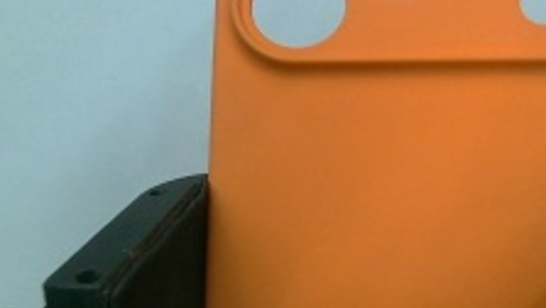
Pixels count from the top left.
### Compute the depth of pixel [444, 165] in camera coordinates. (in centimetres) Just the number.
8.1

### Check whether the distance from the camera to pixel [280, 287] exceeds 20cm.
no

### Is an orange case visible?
yes

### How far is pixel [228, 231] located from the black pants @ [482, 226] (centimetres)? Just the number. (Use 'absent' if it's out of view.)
absent

